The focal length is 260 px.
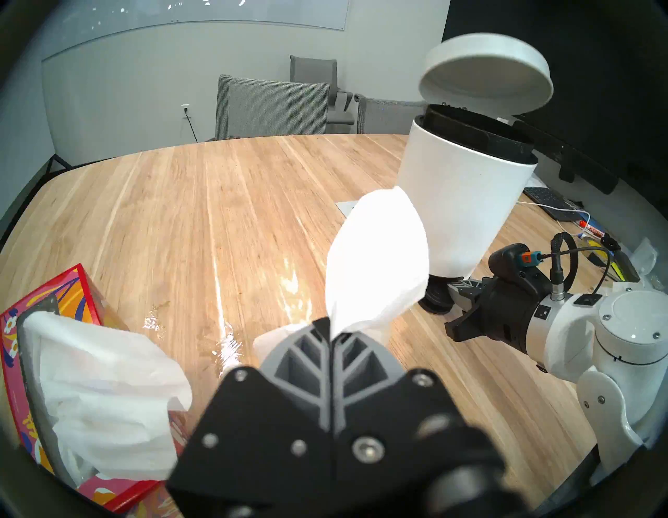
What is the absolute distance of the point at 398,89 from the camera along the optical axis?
2663 millimetres

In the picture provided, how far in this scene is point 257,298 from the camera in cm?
36.2

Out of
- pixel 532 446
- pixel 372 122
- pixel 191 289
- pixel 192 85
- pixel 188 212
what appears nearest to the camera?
pixel 532 446

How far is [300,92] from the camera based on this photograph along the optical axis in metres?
0.943

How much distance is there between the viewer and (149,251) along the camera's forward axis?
39.9 centimetres

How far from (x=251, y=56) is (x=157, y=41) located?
0.813 metres

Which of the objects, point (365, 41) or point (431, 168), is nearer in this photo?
point (431, 168)

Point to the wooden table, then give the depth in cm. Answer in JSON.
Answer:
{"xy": [224, 217], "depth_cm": 49.4}

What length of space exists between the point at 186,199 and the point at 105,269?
0.746ft

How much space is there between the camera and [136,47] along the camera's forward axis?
154.1 cm

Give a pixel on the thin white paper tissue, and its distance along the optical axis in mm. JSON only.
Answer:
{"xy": [376, 267], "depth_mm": 122}

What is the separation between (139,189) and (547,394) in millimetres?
861

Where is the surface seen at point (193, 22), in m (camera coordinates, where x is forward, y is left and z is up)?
(1.620, 1.123, 1.909)

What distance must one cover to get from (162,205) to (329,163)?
466 mm

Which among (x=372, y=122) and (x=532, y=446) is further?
(x=372, y=122)

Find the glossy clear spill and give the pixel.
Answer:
(289, 290)

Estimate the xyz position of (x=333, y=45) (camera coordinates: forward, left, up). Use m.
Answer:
(2.161, -0.011, 2.006)

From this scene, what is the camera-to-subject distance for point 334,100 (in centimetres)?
237.5

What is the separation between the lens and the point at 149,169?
61.4 cm

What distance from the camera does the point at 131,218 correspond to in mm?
459
